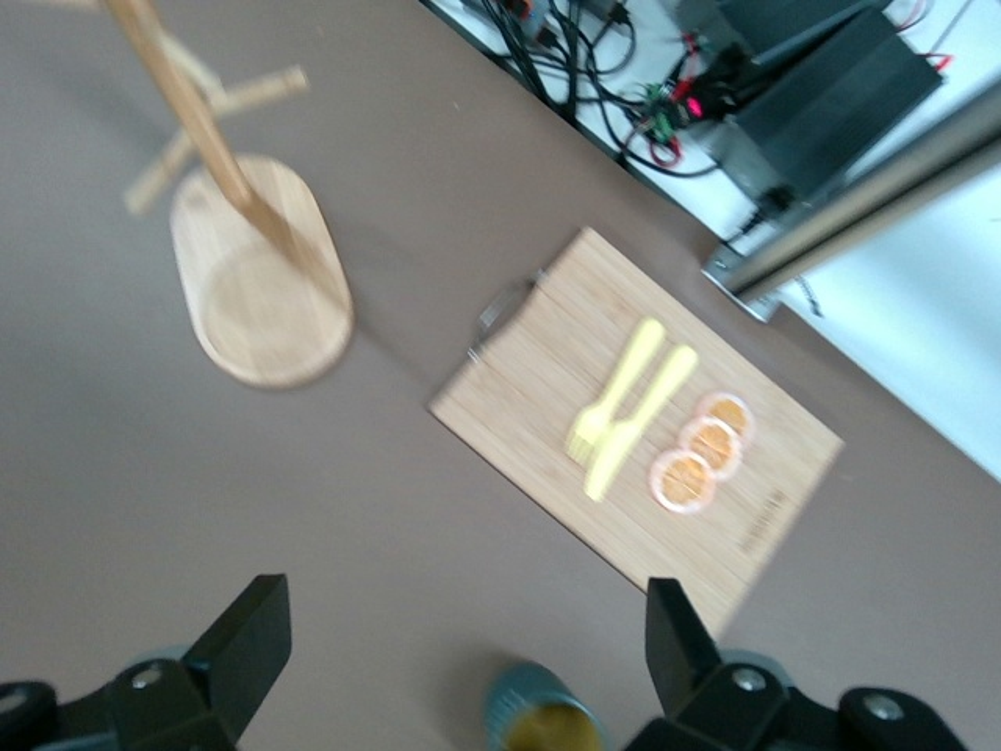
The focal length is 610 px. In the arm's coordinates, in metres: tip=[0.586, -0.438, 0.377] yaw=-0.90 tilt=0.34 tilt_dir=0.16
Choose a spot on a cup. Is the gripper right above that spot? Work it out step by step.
Cup: at (534, 712)
Going straight down, the gripper lands at: (423, 540)
Gap right in the image ≈ 0.077 m
Gap up in the image ≈ -0.119 m
Image right, in the arm's axes = (cos(yaw), sin(yaw)) = (cos(-0.90), sin(-0.90)) = (0.622, -0.783)
Image up, in the arm's axes = (-sin(yaw), cos(yaw)) = (0.783, 0.622)
Move = gap right × image right + gap up × image up = 0.077 × (0.622, -0.783) + (-0.119) × (0.783, 0.622) = (-0.045, -0.134) m
Goal = tip + move = (0.586, -0.438) + (-0.045, -0.134) = (0.541, -0.572) m
Distance to move = √((-0.045)² + (-0.134)²) = 0.141 m
Lined up (within 0.02 m)? 0.141 ≥ 0.02, so no
